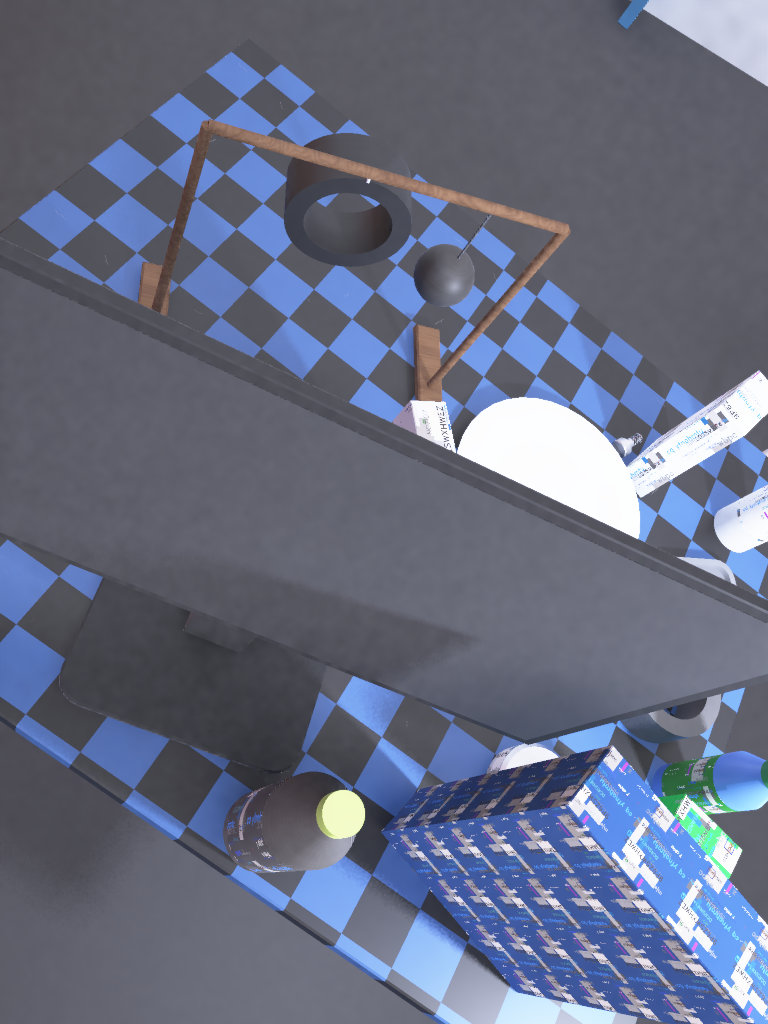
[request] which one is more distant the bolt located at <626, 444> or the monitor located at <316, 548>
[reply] the bolt
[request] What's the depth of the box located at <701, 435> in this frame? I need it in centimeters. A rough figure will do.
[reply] 96 cm
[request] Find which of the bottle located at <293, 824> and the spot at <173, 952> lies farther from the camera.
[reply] the spot at <173, 952>
